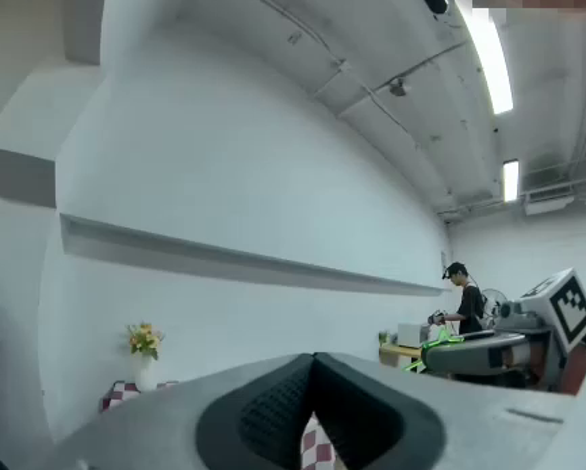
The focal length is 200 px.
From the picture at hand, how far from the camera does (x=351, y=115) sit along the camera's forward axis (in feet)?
6.87

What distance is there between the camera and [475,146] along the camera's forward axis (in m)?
2.23

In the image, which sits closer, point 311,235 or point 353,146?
point 311,235

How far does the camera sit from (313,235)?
1442 mm

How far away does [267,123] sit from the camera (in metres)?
1.41

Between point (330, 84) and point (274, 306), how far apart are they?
6.650 feet

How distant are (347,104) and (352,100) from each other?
0.234ft

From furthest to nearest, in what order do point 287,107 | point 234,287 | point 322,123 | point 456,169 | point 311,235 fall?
point 456,169
point 322,123
point 287,107
point 311,235
point 234,287

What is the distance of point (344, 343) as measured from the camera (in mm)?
1589

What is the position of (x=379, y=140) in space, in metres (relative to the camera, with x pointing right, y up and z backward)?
(1.064, 1.223, -2.357)

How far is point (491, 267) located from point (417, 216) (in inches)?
98.12

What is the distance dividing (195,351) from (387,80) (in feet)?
8.53

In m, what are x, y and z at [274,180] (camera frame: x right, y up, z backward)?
(-0.126, 0.356, -1.337)

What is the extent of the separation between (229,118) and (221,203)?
0.60m

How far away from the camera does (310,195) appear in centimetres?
151.3

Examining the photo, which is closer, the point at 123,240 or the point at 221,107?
the point at 123,240

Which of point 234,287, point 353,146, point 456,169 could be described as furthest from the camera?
point 456,169

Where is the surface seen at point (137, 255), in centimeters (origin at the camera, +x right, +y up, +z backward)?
(-78.7, -8.4, -91.2)

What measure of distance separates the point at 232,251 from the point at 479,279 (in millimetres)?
4998

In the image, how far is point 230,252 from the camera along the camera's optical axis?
1152 millimetres

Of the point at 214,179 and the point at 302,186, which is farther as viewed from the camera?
the point at 302,186

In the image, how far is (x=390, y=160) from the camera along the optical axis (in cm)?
265.3

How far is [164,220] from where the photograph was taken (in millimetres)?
893
